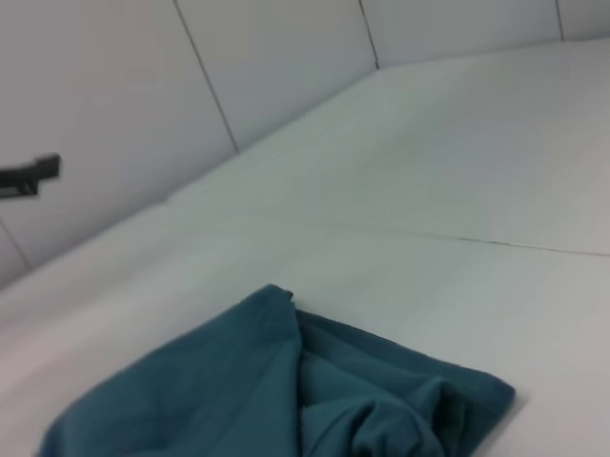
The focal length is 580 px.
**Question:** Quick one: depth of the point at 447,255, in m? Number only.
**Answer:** 0.518

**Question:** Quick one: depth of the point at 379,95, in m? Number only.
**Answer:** 1.156

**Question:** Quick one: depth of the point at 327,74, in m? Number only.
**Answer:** 1.233

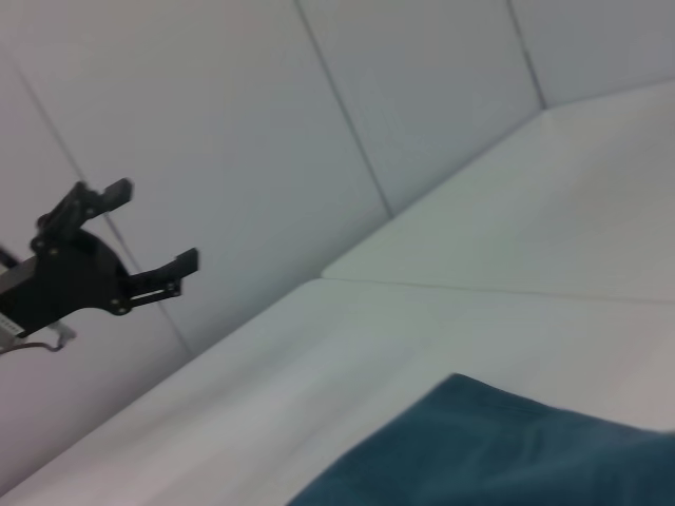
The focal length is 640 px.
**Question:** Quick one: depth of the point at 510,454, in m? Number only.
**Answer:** 0.397

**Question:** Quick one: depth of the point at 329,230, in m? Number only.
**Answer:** 1.069

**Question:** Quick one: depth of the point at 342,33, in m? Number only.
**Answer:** 1.068

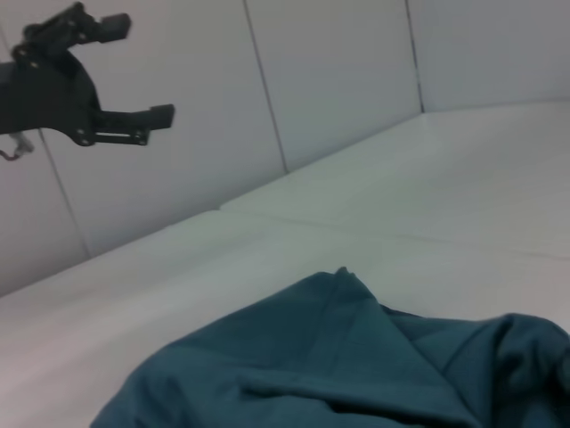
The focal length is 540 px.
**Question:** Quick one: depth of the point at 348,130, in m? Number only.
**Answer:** 1.188

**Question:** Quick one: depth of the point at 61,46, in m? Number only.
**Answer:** 0.481

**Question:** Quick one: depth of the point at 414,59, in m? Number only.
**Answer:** 1.268

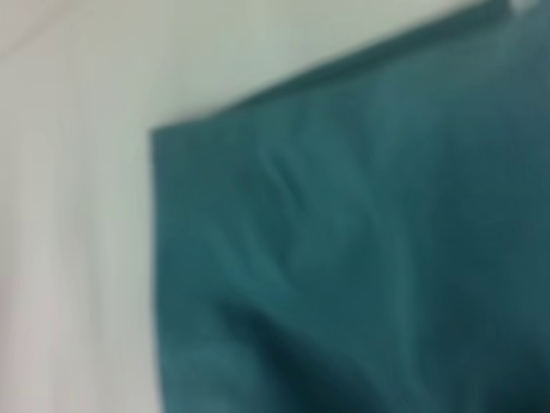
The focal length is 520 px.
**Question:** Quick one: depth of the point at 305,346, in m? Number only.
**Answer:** 0.270

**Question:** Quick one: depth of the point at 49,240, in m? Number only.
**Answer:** 0.499

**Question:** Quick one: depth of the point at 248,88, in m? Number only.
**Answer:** 0.328

